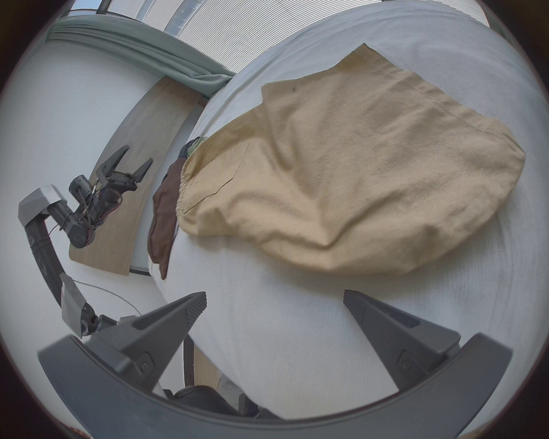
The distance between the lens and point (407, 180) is 8cm.
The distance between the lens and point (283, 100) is 16cm.
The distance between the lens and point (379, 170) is 10cm.
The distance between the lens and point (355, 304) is 8cm.
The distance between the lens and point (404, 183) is 8cm.
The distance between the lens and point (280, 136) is 17cm.
